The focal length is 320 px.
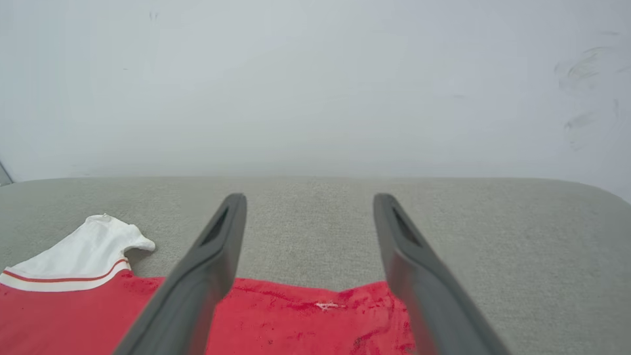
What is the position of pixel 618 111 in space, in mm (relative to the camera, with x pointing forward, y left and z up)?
(541, -511, 112)

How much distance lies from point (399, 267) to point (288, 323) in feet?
0.709

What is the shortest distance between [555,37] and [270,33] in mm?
462

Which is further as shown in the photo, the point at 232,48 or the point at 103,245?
the point at 232,48

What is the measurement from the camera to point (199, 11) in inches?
22.81

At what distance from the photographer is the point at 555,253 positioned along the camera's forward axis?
32.7 centimetres

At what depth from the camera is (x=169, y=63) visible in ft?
2.093

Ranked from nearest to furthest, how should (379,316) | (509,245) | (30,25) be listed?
(379,316)
(509,245)
(30,25)

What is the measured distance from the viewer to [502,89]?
560 mm

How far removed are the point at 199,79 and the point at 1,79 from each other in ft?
1.756

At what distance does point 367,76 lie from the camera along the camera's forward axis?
587 millimetres

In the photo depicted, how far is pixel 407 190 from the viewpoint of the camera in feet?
1.486

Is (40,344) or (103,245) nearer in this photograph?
(40,344)

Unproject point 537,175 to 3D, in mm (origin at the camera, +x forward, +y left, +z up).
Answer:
(622, -424, 4)

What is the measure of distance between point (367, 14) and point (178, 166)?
1.733ft

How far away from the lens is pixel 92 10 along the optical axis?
2.004 ft

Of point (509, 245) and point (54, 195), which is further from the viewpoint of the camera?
point (54, 195)

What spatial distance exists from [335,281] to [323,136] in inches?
15.53

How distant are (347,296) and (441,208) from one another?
0.625 ft

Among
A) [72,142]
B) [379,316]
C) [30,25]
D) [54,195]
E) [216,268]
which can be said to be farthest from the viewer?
[72,142]

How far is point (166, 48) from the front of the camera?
624 millimetres

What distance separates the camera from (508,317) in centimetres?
26.5

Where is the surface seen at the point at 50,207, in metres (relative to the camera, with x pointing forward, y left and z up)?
(0.490, 0.423, -0.048)
